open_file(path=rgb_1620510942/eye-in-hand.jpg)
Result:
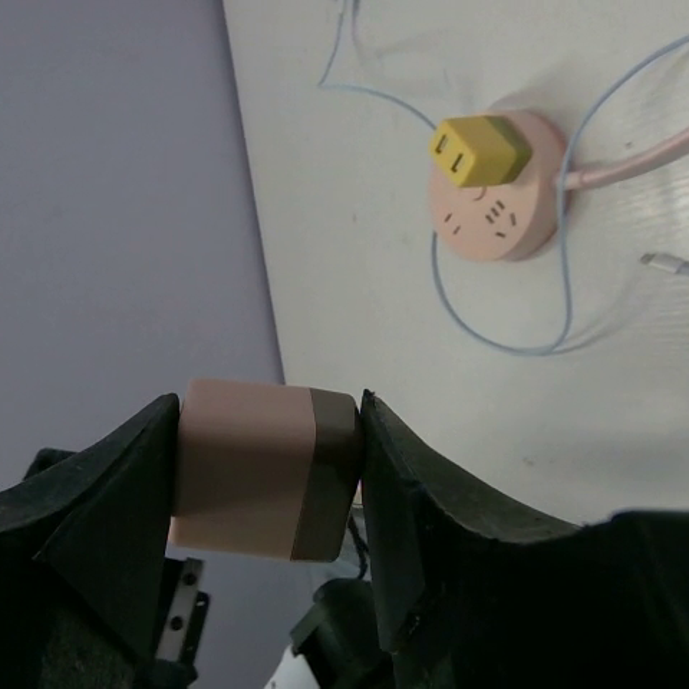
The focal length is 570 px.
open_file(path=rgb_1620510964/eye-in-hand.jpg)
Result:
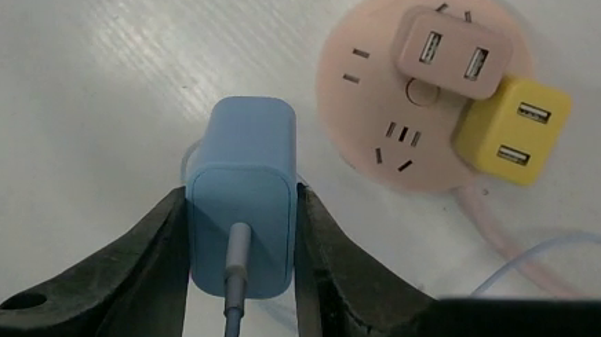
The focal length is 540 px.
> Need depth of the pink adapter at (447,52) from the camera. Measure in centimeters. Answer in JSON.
{"result_cm": 20.6}
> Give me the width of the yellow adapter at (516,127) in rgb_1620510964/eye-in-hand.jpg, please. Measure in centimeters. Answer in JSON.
{"result_cm": 3.8}
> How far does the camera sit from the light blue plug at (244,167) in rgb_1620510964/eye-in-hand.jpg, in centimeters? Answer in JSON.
{"result_cm": 13.0}
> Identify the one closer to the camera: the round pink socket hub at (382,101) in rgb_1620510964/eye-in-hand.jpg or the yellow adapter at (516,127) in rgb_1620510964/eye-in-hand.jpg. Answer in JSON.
{"result": "yellow adapter"}
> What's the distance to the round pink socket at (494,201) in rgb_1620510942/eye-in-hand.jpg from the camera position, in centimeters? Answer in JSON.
{"result_cm": 37.1}
